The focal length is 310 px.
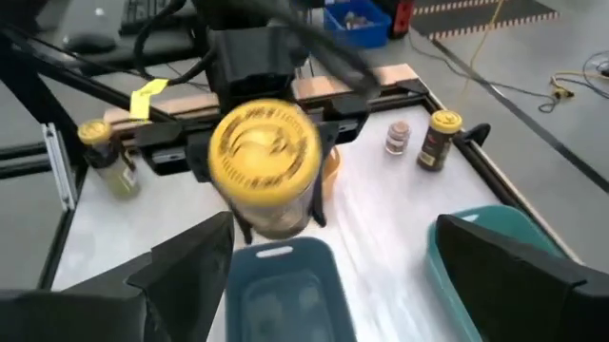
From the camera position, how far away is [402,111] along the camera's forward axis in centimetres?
69.7

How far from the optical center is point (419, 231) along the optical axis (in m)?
0.493

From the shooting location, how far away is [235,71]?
0.197 metres

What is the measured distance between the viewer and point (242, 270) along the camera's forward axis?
40.4cm

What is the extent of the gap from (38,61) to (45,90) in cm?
5.0

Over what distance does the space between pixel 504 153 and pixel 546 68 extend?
1126 mm

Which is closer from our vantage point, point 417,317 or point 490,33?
point 417,317

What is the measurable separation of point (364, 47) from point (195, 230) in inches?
112.41

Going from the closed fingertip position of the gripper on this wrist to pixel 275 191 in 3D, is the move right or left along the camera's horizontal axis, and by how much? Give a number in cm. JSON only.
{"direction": "left", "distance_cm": 2.5}

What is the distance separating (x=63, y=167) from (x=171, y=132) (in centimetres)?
45.6

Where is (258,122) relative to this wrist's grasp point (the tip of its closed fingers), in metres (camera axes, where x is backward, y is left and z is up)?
(-0.032, 0.034, 0.041)

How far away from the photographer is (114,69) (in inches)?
29.15

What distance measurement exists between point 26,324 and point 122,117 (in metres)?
0.762

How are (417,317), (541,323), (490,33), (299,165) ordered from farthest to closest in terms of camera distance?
(490,33), (417,317), (299,165), (541,323)

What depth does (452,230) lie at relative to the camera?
97mm

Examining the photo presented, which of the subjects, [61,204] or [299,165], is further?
[61,204]

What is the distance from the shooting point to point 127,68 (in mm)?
780

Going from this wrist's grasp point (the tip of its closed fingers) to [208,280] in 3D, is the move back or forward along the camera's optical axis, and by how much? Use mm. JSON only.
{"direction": "back", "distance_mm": 25}

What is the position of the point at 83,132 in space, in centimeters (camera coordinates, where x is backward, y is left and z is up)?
(-50.1, 37.2, 6.6)

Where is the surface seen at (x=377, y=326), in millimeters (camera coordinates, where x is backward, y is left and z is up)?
(-400, -88, -201)

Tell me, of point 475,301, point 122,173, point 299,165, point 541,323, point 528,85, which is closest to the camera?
point 541,323

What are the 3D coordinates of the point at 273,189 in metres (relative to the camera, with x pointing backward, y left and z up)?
(-0.132, 0.015, -0.007)

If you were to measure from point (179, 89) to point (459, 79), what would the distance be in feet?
6.937

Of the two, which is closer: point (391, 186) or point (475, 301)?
point (475, 301)

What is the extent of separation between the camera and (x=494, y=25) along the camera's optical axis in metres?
2.848

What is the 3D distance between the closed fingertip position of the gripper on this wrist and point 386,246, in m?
0.395

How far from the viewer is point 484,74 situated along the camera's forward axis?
2.305 metres
